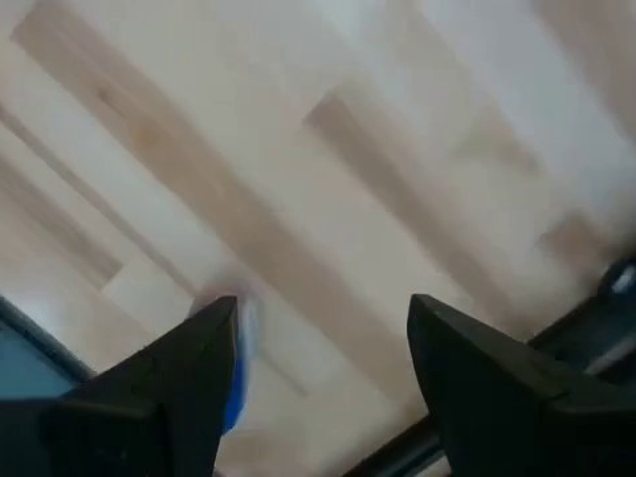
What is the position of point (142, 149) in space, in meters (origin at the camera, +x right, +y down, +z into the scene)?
(-0.107, -0.054, 0.255)

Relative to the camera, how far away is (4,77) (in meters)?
0.24

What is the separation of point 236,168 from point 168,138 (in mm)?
44

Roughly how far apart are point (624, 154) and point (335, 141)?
180 millimetres

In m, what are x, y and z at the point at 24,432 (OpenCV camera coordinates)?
(-0.025, 0.016, 0.034)

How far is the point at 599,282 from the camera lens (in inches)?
11.88

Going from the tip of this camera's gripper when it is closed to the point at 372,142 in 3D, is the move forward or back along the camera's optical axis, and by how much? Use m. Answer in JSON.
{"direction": "forward", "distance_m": 0.156}

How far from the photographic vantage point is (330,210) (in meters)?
0.28

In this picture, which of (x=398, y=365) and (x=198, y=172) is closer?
(x=198, y=172)

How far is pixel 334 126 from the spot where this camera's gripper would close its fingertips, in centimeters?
17.4

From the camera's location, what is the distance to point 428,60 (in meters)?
0.26

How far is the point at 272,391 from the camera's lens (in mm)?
310

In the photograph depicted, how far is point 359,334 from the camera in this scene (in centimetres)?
30.2

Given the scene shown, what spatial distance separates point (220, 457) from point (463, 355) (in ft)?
0.99

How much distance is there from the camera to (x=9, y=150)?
248 millimetres

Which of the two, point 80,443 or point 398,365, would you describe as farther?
point 398,365

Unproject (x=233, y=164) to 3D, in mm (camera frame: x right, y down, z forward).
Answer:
(-52, -45, 262)

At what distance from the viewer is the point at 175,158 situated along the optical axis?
0.26m

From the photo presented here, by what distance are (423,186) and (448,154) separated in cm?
2.4

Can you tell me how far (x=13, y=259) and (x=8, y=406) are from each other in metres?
0.29

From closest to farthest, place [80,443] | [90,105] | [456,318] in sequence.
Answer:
[80,443]
[456,318]
[90,105]

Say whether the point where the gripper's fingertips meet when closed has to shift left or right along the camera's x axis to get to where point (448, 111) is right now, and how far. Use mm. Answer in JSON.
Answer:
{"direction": "right", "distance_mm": 75}

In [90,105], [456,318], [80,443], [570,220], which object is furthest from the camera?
[570,220]

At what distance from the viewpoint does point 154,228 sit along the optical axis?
10.60 inches

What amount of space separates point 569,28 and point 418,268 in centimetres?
16.4

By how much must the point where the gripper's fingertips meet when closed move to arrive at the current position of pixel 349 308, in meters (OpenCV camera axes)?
(0.018, 0.028, 0.186)

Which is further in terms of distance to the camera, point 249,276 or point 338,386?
point 338,386
